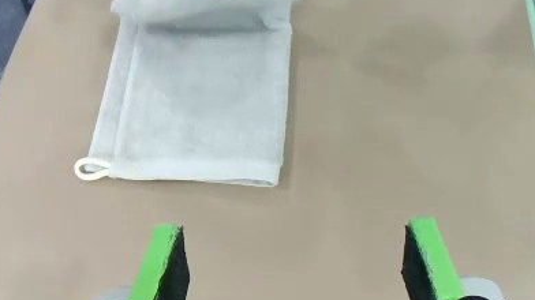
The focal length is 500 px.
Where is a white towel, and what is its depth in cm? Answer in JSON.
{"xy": [194, 100], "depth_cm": 48.4}
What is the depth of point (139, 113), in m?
0.476
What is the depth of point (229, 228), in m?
0.431
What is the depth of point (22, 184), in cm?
43.7
